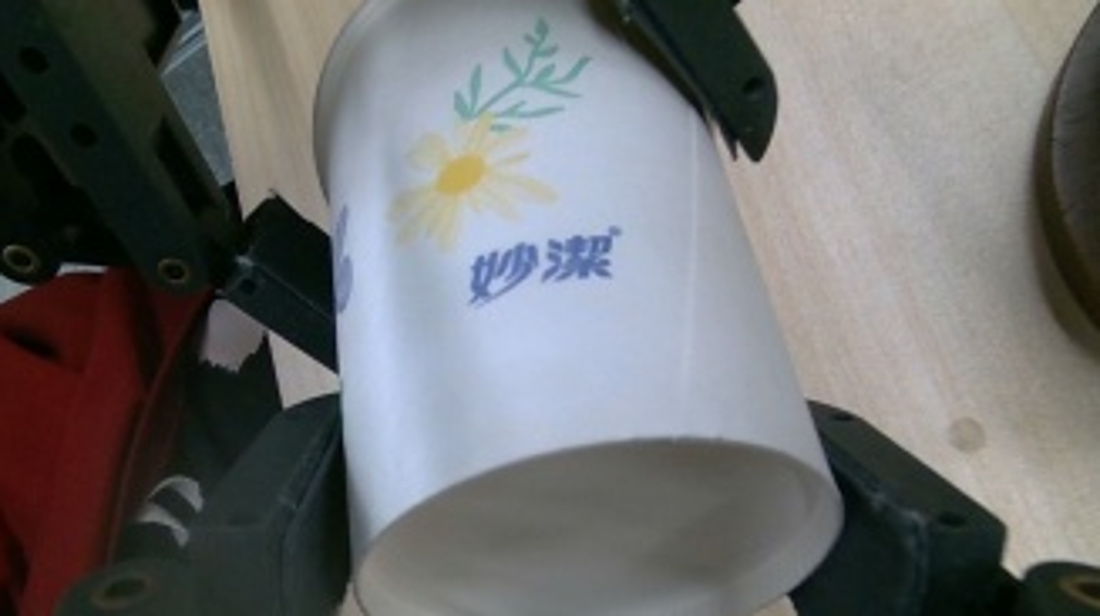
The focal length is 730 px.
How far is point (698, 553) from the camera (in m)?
0.077
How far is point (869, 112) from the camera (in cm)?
15.1
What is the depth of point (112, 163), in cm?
9.6
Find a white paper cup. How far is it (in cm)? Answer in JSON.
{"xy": [597, 503], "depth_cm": 6.5}
